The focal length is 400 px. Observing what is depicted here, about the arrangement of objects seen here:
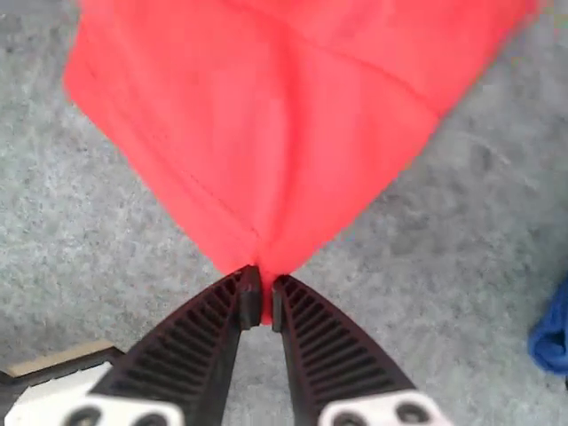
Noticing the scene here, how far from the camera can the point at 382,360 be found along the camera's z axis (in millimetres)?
90

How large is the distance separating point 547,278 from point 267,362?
0.529ft

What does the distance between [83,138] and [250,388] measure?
159 millimetres

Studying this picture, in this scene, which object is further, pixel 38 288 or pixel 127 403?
pixel 38 288

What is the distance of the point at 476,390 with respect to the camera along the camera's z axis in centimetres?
24.2

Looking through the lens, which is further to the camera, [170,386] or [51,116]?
[51,116]

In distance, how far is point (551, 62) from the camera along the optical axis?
0.185 metres

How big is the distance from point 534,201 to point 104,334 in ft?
0.770

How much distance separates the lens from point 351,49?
162 mm

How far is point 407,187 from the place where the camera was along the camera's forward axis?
199 millimetres

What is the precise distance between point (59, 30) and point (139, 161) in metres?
0.063

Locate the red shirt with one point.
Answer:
(284, 115)

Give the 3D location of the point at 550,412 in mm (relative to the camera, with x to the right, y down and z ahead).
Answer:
(164, 126, 252)

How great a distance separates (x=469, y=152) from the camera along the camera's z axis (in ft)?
0.640

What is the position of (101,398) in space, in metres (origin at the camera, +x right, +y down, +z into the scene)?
(-0.035, 0.034, 0.073)

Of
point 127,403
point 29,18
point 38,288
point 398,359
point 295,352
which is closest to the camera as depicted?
point 127,403

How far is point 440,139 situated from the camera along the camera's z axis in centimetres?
19.2

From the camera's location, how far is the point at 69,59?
0.171m
